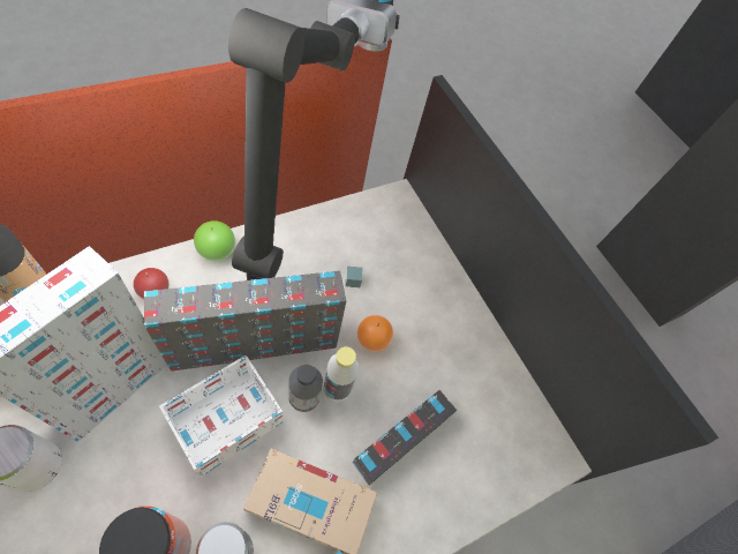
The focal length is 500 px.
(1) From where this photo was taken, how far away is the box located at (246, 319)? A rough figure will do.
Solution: About 30 inches.
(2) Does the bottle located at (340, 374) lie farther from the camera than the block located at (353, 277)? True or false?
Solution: False.
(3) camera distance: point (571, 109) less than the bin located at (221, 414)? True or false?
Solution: False.
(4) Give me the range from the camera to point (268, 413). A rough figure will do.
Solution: Maybe 33 inches.
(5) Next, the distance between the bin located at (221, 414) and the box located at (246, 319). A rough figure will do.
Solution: The distance is about 8 inches.
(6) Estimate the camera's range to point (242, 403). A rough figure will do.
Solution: Its depth is about 34 inches.
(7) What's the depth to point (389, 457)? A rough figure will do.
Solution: Looks like 32 inches.
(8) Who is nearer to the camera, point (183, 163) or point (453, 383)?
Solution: Point (453, 383) is closer to the camera.
